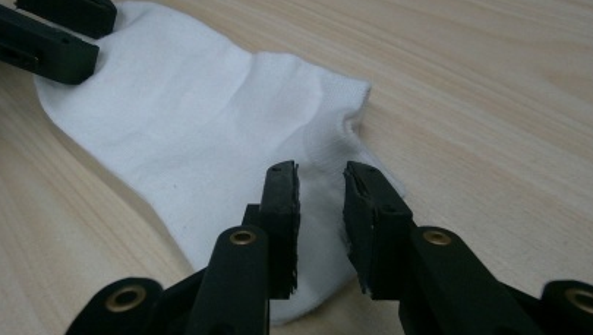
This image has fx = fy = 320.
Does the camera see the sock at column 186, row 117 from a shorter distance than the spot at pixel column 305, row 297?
no

